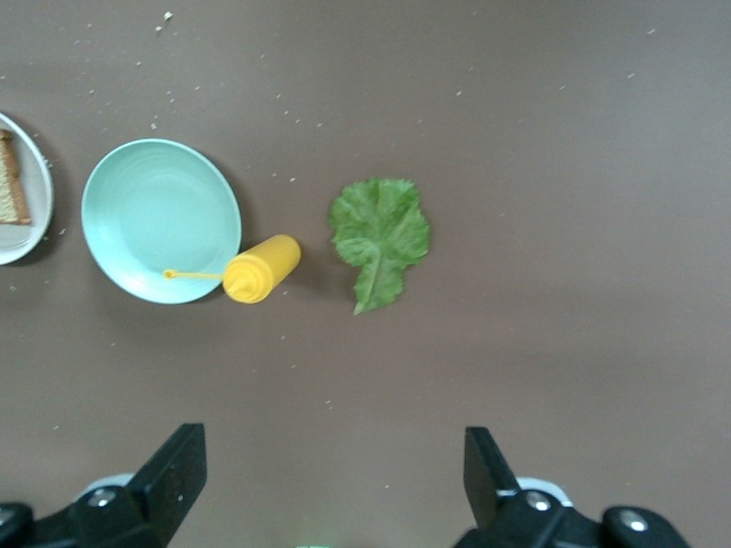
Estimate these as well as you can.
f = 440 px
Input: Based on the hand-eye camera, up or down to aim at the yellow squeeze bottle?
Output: It has to go up to point at the yellow squeeze bottle.
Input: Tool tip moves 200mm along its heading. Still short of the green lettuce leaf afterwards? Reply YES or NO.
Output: YES
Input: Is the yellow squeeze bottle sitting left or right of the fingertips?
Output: That's left.
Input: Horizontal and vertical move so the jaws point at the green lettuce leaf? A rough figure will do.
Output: Correction is 28mm right and 77mm up.
